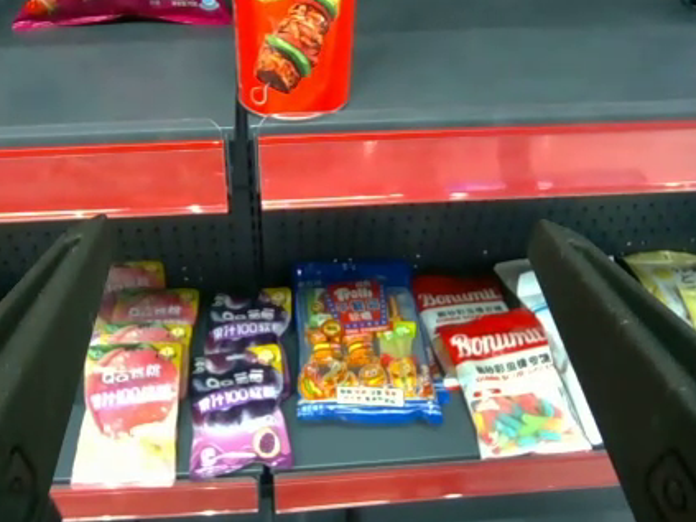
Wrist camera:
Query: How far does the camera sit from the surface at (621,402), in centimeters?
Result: It's roughly 9.7 centimeters from the lens.
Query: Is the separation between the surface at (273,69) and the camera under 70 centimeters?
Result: yep
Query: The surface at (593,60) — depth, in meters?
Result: Its depth is about 0.376 meters.
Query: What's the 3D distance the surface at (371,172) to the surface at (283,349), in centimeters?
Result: About 41.9 centimeters.
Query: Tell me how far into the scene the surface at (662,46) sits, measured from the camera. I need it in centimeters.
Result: I'd estimate 40.0 centimeters.
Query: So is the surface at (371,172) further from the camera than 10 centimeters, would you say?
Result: yep
